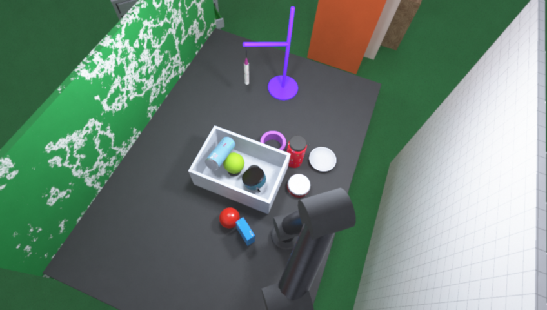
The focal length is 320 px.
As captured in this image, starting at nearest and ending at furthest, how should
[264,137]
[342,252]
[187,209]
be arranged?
[187,209]
[264,137]
[342,252]

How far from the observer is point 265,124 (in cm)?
134.2

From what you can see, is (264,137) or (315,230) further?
(264,137)

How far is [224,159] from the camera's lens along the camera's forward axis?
1.124 metres

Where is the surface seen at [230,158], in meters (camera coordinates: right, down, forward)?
(-0.154, 0.013, 1.152)

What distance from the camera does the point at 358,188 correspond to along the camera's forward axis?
1.916 meters

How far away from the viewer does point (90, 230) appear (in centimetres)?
110.5

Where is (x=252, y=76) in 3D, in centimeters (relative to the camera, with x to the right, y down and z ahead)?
(-9.5, -35.5, 145.6)

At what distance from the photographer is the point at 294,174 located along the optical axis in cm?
120.9

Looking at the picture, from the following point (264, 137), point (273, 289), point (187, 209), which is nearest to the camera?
point (273, 289)

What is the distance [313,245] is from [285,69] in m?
0.891

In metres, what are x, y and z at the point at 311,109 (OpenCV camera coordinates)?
(0.163, -0.197, 1.390)

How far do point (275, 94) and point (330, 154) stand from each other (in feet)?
1.185

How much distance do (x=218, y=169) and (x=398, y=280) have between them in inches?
30.89

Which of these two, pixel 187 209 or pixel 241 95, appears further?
pixel 241 95

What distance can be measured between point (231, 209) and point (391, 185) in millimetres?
1038

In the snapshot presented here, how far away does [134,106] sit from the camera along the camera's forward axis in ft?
3.888

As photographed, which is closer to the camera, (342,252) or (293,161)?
(293,161)

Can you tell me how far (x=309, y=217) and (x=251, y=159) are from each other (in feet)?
2.346

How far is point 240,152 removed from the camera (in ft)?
4.170

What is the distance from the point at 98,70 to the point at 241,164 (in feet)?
1.757

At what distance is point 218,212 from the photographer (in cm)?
115.8

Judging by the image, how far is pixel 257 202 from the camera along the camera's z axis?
1100 mm
